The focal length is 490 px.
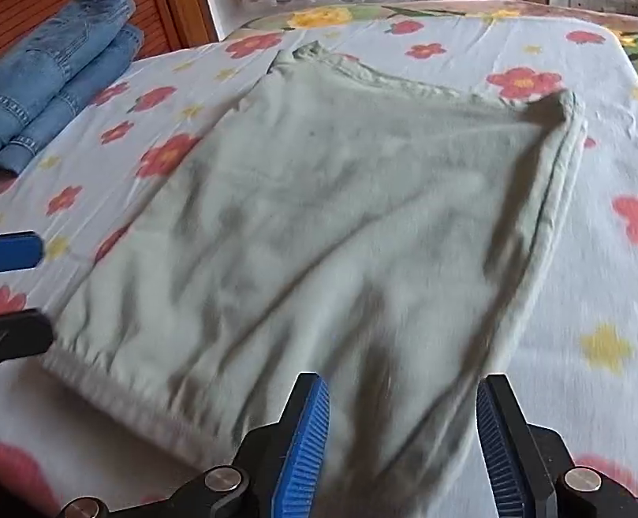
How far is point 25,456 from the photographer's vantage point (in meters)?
0.192

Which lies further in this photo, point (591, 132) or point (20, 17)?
point (20, 17)

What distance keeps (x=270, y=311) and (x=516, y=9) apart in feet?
4.733

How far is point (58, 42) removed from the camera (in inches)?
18.68

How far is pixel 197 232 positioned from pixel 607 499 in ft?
0.742

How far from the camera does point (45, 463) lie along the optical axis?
0.614 feet

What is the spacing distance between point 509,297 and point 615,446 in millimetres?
71

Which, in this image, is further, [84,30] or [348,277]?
[84,30]

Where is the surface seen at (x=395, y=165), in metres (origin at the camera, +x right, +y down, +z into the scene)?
(0.041, -0.052, 0.269)

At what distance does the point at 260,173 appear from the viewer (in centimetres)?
28.6

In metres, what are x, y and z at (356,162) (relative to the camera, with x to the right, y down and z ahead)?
(0.020, -0.055, 0.278)

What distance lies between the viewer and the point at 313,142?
0.303 m

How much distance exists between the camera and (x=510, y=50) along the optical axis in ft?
1.267

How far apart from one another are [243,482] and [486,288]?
5.58 inches

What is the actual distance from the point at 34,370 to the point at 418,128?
26.1 centimetres

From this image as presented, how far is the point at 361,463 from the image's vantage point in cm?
14.7

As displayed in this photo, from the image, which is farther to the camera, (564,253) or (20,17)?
(20,17)

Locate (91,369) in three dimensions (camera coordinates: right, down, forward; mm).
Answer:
(-96, 44, 188)

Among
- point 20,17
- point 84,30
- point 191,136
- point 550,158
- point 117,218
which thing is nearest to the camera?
point 550,158

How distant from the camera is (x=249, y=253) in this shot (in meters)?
0.234

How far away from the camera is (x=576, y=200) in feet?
0.777

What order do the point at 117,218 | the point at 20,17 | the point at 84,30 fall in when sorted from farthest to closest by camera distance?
1. the point at 20,17
2. the point at 84,30
3. the point at 117,218

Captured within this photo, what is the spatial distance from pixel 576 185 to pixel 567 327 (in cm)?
10.2
